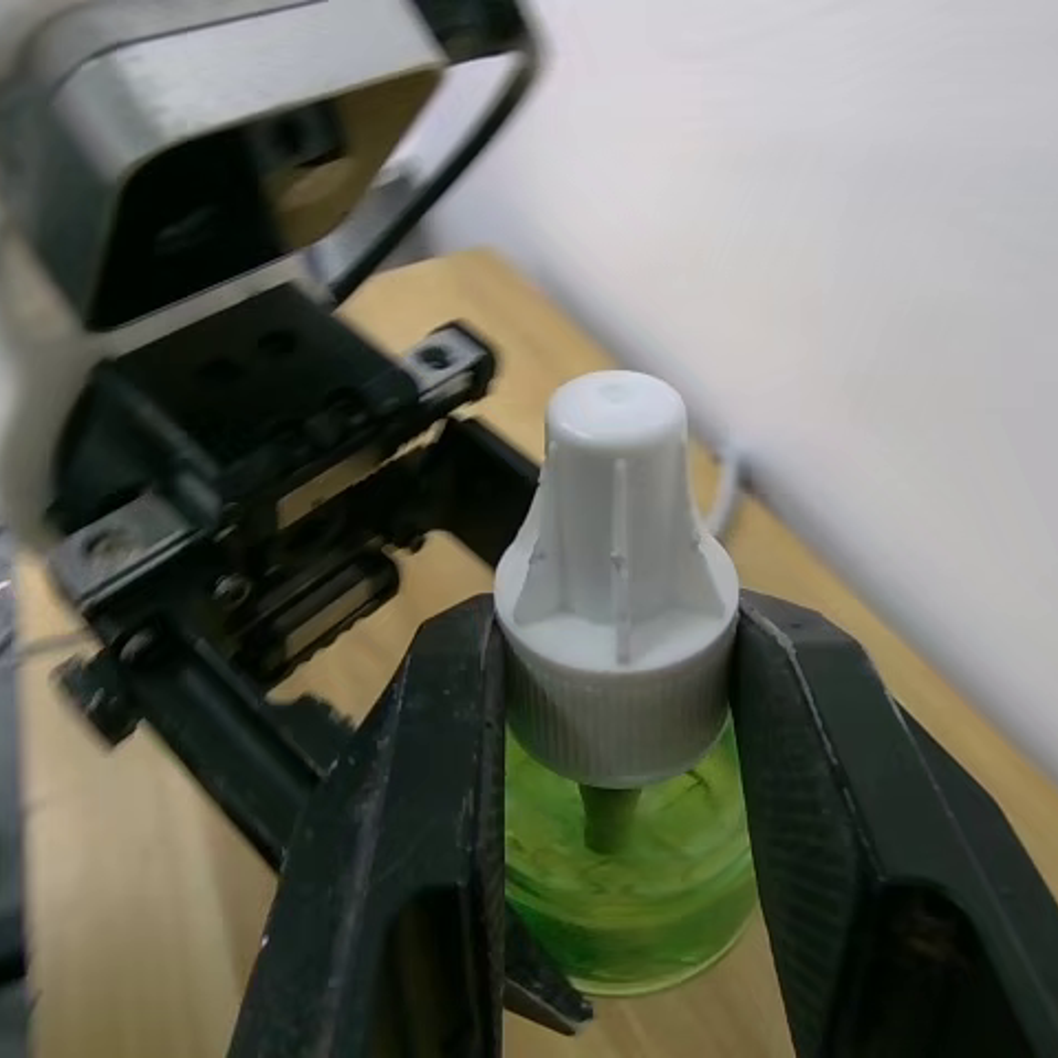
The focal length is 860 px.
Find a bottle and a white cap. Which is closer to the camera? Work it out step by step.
Bottle: pixel (631, 876), depth ≈ 10.4 cm
White cap: pixel (616, 585), depth ≈ 8.3 cm
Depths: 8.3 < 10.4
Closer: white cap
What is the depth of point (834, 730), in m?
0.069
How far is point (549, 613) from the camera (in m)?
0.088
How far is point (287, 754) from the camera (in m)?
0.112
